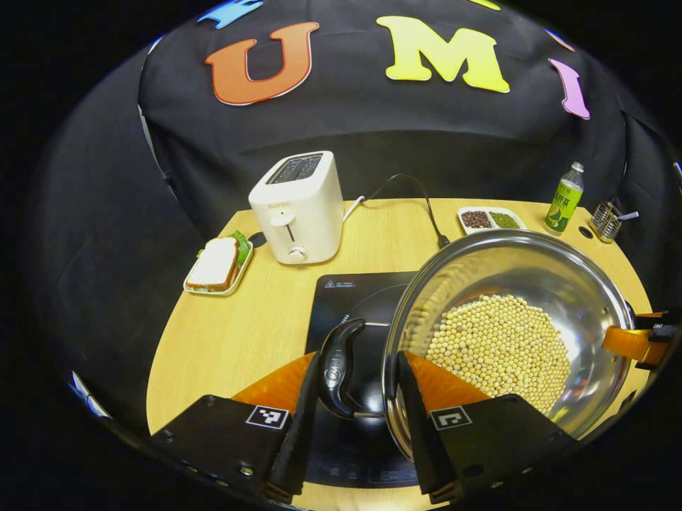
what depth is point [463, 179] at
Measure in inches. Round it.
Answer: Depth: 21 in.
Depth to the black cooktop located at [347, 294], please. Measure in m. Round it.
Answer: Roughly 0.29 m.
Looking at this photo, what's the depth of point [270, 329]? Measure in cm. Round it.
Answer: Maybe 31 cm.
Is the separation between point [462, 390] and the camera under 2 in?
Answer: no
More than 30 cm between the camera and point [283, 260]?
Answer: yes
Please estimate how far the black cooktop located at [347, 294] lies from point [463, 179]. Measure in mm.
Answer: Roughly 508 mm in a straight line.
